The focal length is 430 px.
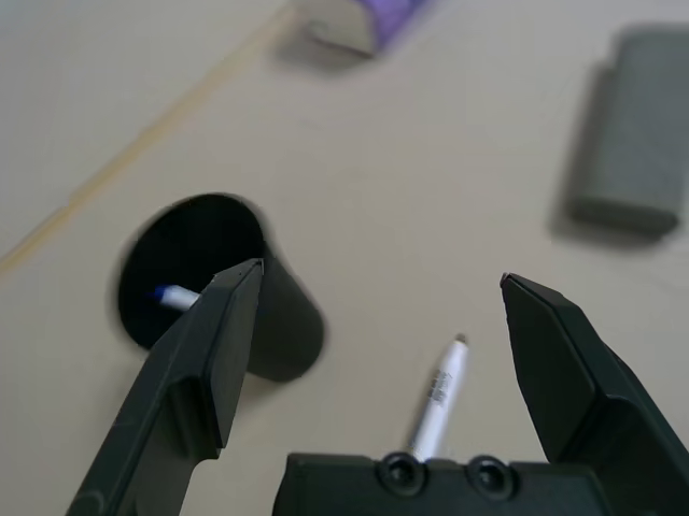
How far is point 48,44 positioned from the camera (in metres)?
0.632

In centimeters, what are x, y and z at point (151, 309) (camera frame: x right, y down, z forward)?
(-9.9, 2.5, 21.6)

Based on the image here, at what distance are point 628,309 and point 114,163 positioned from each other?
481mm

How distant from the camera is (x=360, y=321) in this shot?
11.53 inches

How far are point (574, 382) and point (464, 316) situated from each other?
19.2cm

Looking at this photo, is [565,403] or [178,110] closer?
[565,403]

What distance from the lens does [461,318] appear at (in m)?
0.275

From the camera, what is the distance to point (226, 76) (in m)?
0.471

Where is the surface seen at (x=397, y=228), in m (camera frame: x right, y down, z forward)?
(0.041, -0.025, 0.319)

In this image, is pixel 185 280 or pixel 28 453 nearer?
pixel 185 280

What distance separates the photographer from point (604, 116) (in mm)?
293

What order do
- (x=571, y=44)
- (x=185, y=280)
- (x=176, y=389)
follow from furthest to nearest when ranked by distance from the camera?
(x=571, y=44) > (x=185, y=280) > (x=176, y=389)

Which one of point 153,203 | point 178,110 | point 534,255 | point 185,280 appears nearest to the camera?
point 185,280

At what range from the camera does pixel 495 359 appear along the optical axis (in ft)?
0.846

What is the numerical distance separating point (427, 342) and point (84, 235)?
1.132 feet

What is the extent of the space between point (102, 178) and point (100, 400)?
0.794ft

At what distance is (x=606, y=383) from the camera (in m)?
0.079

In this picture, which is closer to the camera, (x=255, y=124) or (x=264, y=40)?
(x=255, y=124)

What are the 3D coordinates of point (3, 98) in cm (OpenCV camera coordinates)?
(-47.9, -23.1, 59.3)

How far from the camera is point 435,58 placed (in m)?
0.394

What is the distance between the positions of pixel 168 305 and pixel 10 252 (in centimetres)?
32.8

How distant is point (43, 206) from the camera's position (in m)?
0.451

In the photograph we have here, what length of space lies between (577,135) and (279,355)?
0.266 meters
